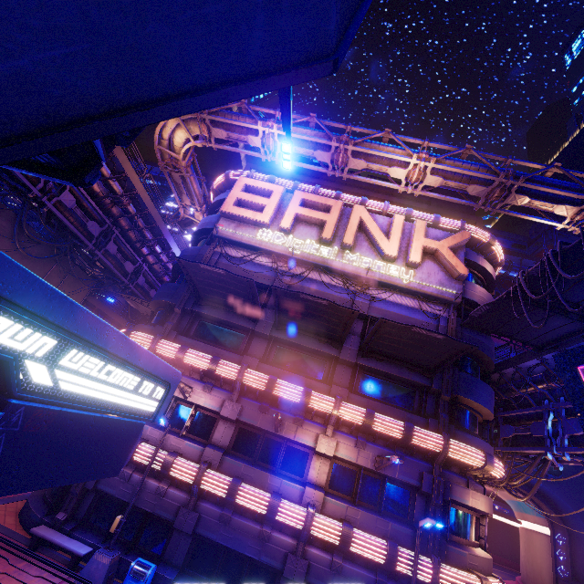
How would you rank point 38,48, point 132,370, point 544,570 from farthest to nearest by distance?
point 544,570
point 132,370
point 38,48

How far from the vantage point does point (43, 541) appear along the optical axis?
12.2 meters

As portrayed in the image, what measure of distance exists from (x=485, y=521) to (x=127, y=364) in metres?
19.6

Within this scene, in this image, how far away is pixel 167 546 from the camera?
12.8m

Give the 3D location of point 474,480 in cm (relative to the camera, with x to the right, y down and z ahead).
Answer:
(895, 922, 1428)

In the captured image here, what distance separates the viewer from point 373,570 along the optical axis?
12117 millimetres

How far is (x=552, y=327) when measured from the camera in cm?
1420

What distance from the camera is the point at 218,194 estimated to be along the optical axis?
2395 centimetres

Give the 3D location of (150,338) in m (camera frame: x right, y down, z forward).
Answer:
(-7.66, 2.49, 15.76)

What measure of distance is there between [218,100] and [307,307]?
1148 centimetres

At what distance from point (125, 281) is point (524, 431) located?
30.3 m

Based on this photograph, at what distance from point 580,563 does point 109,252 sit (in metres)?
53.9

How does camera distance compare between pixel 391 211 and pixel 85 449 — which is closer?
pixel 85 449

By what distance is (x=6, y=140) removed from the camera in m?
2.61

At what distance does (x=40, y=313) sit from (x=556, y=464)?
23303mm

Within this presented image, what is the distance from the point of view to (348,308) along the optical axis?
506 inches

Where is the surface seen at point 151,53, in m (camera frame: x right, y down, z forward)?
(-1.25, -2.11, 2.58)

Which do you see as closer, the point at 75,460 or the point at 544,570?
the point at 75,460

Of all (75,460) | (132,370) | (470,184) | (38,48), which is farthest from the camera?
(470,184)

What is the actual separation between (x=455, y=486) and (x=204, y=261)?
17.9 metres

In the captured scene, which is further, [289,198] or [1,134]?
[289,198]

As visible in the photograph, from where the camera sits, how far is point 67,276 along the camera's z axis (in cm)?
2338

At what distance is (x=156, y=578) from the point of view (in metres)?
11.8
